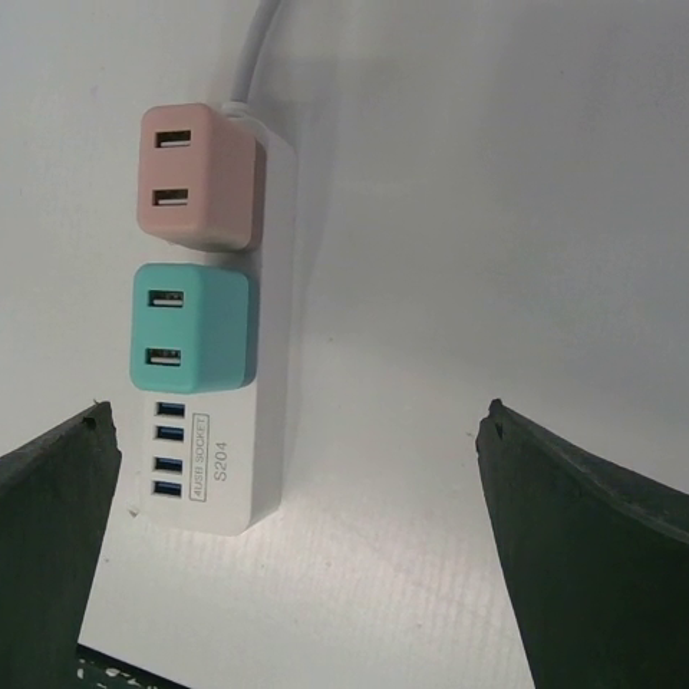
**After mirroring the image top-to-bottom, is the teal adapter on the left or right side?**
left

**Swinging the camera to the left, is the plug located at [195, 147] lost from view earlier or later than the middle of the current shot?**
later

**Viewing this photo on a small screen that starts at the top and scrolls down, which of the teal adapter or the plug comes into view last?**
the teal adapter

